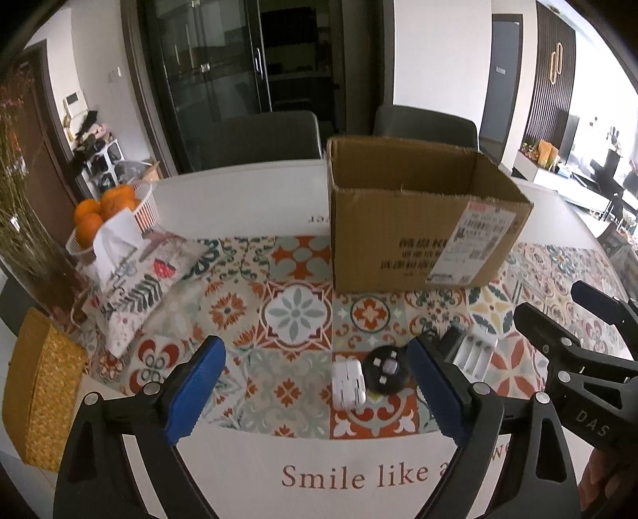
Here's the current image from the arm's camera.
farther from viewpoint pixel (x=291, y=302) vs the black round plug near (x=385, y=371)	Pixel (x=291, y=302).
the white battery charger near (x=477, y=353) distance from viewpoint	24.5 centimeters.
